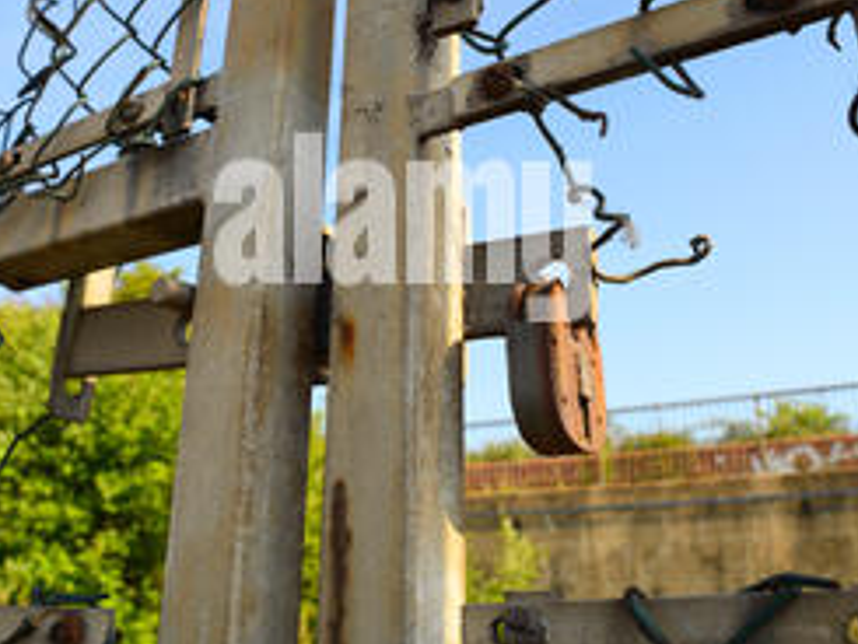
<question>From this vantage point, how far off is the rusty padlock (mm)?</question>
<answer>Depth: 506 millimeters.</answer>
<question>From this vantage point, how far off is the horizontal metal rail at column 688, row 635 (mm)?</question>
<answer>Depth: 428 millimeters.</answer>
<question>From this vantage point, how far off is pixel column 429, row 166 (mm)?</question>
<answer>Depth: 588 millimeters.</answer>
